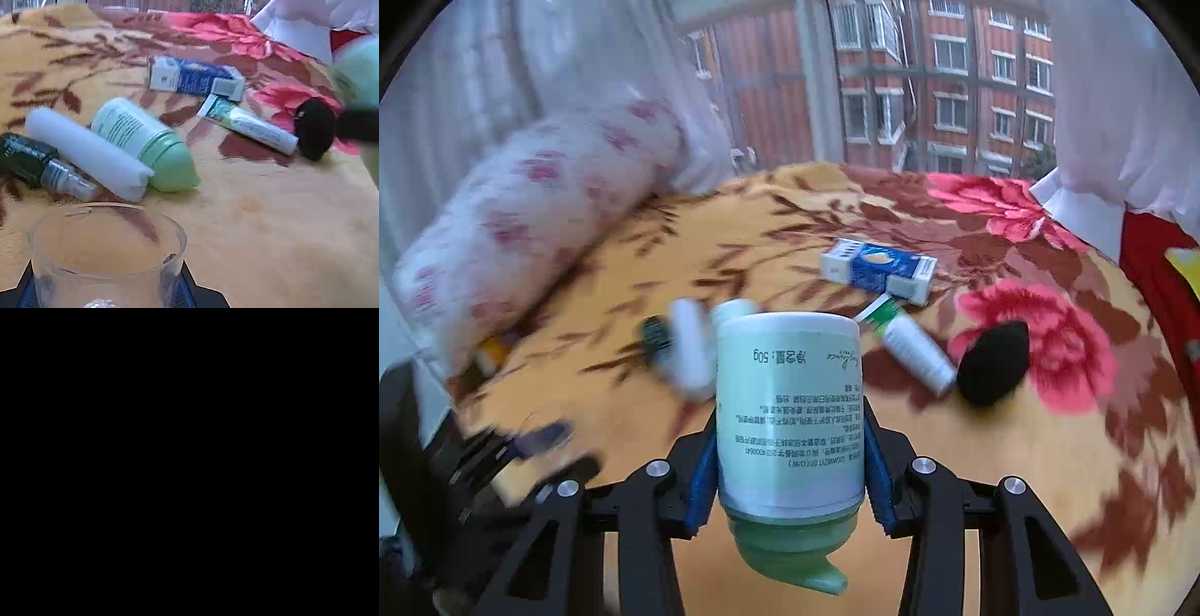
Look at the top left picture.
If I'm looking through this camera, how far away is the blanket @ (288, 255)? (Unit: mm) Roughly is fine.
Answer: around 196 millimetres
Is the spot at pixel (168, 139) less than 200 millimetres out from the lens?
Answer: no
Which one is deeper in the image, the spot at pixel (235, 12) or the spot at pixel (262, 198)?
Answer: the spot at pixel (235, 12)
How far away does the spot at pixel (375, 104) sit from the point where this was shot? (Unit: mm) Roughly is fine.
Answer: around 142 millimetres
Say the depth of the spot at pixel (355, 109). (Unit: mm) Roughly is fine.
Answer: around 148 millimetres
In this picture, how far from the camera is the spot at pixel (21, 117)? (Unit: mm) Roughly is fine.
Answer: around 273 millimetres
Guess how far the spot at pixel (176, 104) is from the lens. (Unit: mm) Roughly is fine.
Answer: around 359 millimetres
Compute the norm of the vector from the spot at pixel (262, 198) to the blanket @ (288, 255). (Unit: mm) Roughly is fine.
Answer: around 75 millimetres
